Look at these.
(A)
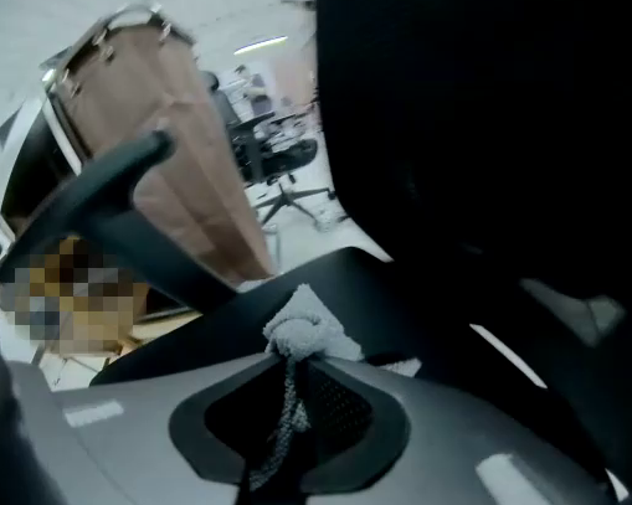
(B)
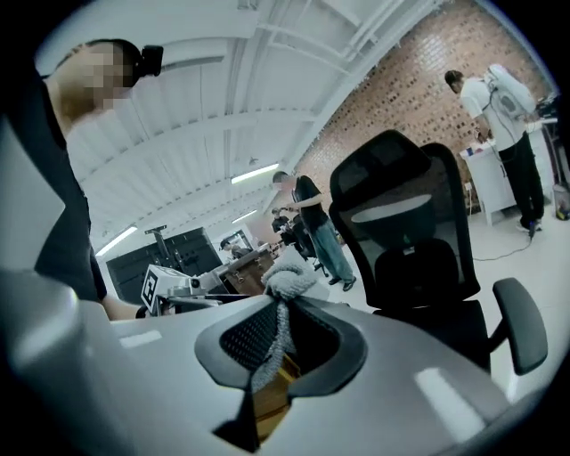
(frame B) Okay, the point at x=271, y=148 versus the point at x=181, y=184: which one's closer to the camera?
the point at x=181, y=184
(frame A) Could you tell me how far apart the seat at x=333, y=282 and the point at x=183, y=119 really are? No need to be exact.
514 mm
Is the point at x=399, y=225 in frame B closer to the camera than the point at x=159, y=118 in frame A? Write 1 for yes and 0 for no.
0
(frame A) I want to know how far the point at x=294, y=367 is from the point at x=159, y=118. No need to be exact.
558 mm
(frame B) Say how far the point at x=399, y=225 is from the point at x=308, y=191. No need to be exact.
1221 mm
